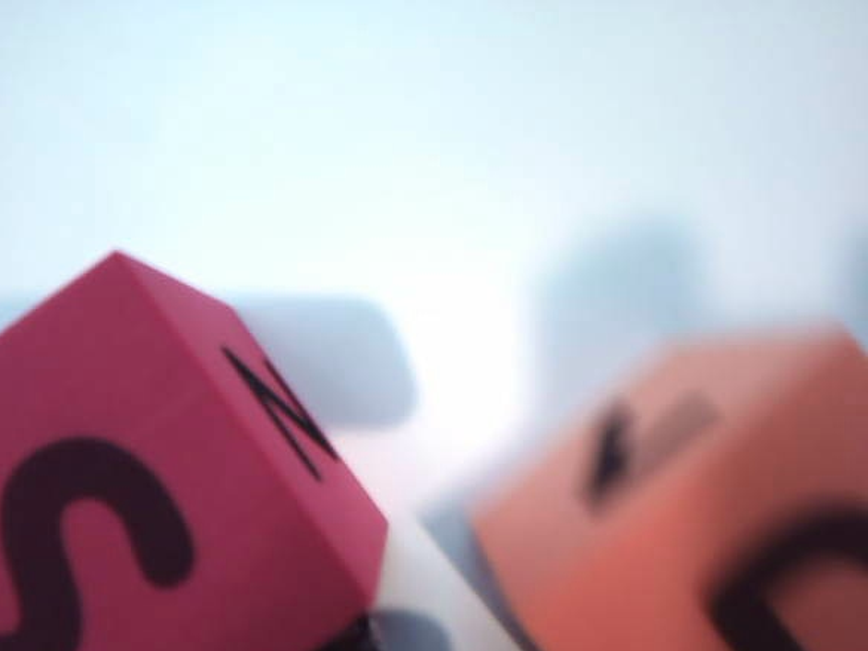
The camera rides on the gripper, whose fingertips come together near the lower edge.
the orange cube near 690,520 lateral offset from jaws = Right: 0.041 m
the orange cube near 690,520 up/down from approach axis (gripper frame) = Up: 0.028 m
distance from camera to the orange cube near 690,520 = 0.074 m
